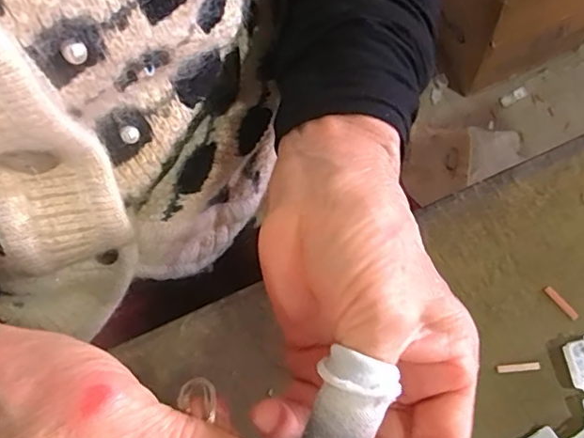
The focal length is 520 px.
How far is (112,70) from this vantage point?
194mm

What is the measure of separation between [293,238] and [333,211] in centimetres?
2.1

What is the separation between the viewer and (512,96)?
3.415ft

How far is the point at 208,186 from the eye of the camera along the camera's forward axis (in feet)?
0.988

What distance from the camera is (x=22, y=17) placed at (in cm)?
16.2

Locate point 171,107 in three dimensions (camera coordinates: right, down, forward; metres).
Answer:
(-0.052, -0.048, 0.235)

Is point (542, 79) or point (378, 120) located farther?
point (542, 79)

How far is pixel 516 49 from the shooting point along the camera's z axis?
0.885 m

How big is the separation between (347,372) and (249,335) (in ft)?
0.386

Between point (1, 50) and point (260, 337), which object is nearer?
point (1, 50)

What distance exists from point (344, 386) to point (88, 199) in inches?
5.20

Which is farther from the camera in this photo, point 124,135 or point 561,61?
point 561,61

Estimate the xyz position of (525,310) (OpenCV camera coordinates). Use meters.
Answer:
(0.123, 0.049, 0.269)

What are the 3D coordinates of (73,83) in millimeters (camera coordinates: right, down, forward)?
(-75, -46, 189)

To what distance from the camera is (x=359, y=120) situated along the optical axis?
0.708ft

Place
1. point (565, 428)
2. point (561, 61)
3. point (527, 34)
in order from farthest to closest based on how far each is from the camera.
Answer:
point (561, 61), point (527, 34), point (565, 428)

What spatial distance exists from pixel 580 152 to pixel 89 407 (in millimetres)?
272

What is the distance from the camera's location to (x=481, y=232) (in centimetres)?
28.4

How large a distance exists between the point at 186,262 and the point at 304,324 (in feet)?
0.458

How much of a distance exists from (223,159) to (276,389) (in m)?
0.130

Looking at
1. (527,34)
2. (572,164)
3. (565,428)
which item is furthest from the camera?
(527,34)

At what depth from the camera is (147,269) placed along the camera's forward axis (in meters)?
0.317

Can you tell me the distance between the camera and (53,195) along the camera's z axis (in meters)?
0.222
